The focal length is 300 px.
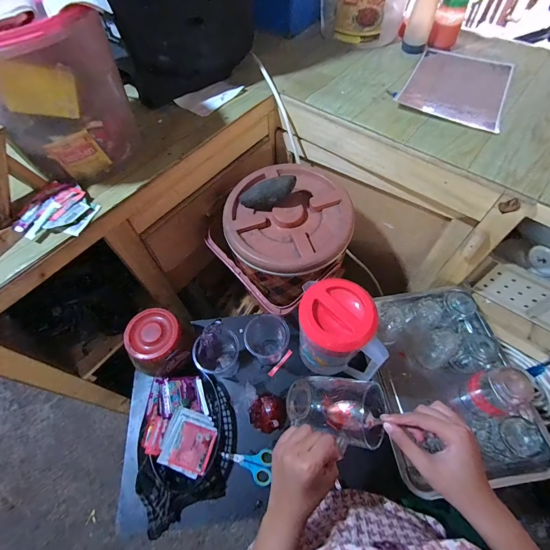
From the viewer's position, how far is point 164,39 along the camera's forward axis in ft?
1.99

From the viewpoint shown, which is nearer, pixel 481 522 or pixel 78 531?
pixel 481 522

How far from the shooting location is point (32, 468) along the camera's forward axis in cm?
115.1

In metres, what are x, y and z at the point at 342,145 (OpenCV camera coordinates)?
(0.152, -0.293, 0.685)

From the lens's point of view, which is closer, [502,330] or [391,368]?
[391,368]

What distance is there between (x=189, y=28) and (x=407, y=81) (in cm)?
49.2

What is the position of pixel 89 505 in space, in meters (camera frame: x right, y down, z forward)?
(-0.670, 0.832, 1.094)

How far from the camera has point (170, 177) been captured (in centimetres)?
60.2

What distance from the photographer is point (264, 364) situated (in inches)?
26.53

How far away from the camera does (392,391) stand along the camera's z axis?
2.070ft

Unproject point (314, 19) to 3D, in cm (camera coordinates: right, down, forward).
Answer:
(10.6, -67.9, 80.5)

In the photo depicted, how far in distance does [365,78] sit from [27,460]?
172.1cm

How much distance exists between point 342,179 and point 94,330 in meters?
0.67

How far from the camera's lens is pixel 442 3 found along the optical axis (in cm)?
69.6

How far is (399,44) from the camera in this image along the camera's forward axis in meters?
0.78

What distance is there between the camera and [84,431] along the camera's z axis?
3.950 ft

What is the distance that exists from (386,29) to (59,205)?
0.87 meters

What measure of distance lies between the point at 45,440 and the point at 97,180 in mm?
1192

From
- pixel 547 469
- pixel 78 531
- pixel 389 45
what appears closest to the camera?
pixel 547 469

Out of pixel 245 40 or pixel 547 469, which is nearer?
pixel 547 469

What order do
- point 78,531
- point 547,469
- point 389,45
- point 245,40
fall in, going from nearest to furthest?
point 547,469 < point 245,40 < point 389,45 < point 78,531

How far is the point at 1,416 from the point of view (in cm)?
123.8

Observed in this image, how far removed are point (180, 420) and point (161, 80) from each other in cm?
70.5
